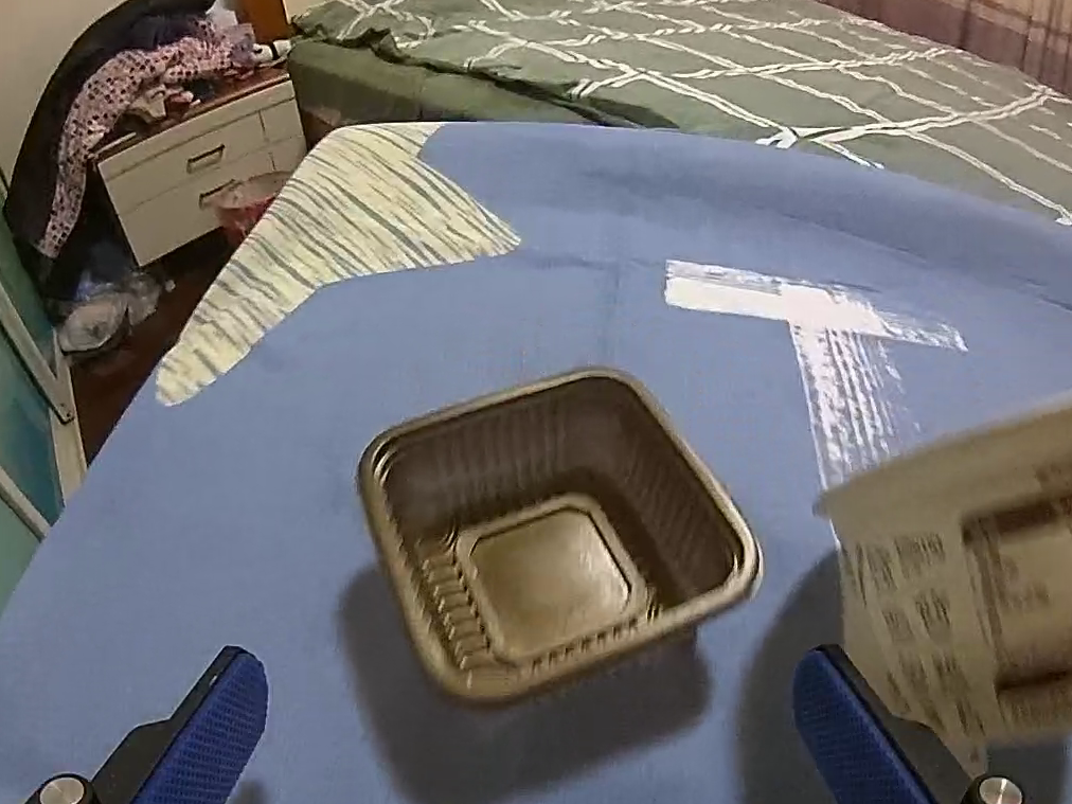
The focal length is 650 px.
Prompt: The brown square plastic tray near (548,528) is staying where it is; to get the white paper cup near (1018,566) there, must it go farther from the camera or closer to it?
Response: farther

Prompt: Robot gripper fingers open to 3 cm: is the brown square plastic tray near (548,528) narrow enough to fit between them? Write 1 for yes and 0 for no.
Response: 0

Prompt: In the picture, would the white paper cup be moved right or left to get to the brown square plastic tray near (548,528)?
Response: left

